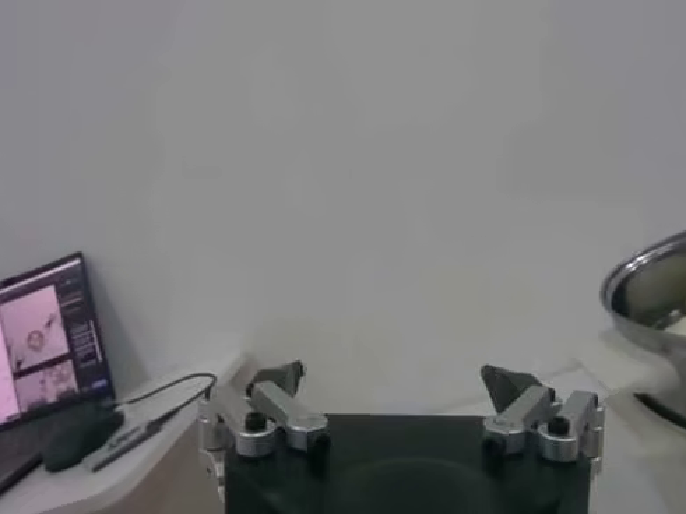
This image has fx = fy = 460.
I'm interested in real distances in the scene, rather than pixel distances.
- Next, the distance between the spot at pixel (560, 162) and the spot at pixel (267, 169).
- 0.463 m.
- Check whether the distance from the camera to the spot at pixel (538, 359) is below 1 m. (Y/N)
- Y.
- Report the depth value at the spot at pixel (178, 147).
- 0.804 m.
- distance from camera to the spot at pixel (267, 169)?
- 0.775 m.
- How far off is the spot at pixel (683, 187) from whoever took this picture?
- 0.643 m.
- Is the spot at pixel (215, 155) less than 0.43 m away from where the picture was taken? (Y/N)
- N.
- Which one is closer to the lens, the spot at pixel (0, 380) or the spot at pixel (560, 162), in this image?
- The spot at pixel (560, 162).
